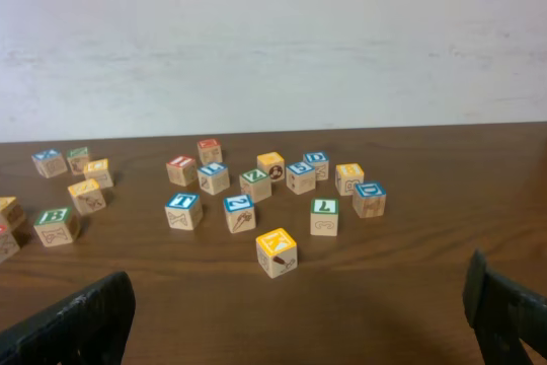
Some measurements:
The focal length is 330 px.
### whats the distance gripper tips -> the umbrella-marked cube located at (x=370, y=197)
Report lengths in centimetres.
approx 29.5 cm

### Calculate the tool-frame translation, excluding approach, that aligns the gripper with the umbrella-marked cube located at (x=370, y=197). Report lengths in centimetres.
The gripper should go 8.3 cm right and 10.2 cm down.

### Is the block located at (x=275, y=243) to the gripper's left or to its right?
Left!

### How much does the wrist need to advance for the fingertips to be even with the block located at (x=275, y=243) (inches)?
Looks like 7.3 in.

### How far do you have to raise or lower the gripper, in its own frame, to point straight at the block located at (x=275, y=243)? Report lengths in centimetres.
The up/down offset of the block located at (x=275, y=243) from the tool axis, in gripper coordinates, is 11.0 cm down.

